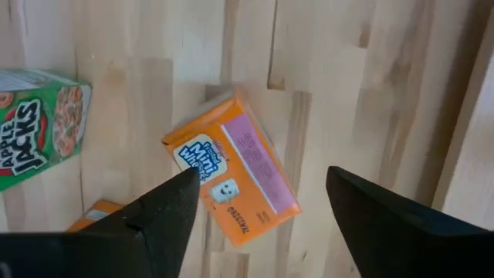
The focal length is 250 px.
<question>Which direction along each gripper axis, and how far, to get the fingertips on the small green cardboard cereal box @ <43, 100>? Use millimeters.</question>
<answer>Left 153 millimeters, up 19 millimeters, forward 80 millimeters</answer>
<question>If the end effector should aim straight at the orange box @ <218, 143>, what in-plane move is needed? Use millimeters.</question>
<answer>Left 23 millimeters, up 10 millimeters</answer>
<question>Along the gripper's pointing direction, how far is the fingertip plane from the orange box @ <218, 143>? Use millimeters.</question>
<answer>Approximately 18 millimeters</answer>
